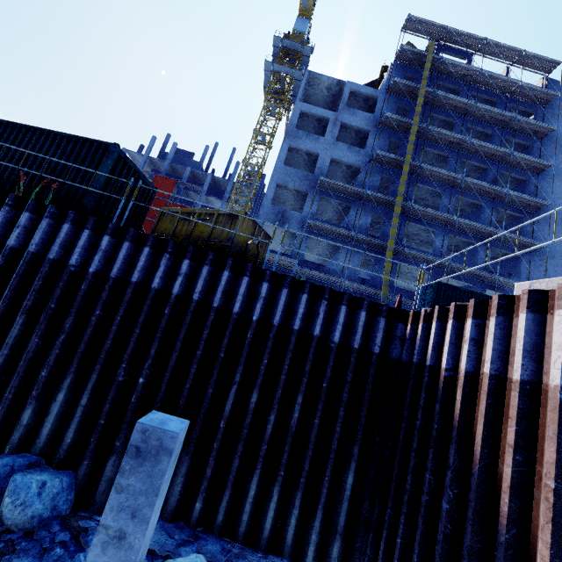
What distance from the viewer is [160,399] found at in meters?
6.16

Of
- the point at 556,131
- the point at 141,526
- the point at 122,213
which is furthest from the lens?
the point at 556,131

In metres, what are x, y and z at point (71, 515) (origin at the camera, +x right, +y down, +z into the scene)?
(-3.96, 4.44, 5.31)

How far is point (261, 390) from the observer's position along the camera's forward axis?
6398mm

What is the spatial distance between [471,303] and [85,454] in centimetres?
811

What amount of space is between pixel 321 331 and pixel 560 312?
167 inches

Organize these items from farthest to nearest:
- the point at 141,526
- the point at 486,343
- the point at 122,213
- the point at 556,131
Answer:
1. the point at 556,131
2. the point at 122,213
3. the point at 486,343
4. the point at 141,526

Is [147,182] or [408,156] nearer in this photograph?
[147,182]

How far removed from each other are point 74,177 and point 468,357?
10.7 m

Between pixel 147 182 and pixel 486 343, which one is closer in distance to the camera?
pixel 486 343

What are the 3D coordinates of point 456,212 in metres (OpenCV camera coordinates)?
(18.16, -7.14, 29.12)

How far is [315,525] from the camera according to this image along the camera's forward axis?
5895mm

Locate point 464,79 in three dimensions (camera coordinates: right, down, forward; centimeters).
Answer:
(1840, -2025, 2823)

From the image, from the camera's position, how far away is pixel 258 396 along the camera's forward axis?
20.8ft

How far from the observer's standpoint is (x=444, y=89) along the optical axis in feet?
96.8

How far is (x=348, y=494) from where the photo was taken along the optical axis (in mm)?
6055

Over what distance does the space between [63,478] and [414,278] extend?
29.0 meters

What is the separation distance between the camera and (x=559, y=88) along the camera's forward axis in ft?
96.6

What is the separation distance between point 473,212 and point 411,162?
368 inches

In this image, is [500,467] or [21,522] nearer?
[500,467]

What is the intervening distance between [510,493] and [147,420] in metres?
4.70

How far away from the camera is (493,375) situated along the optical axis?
409cm

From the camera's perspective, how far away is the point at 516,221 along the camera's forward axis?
2564 centimetres
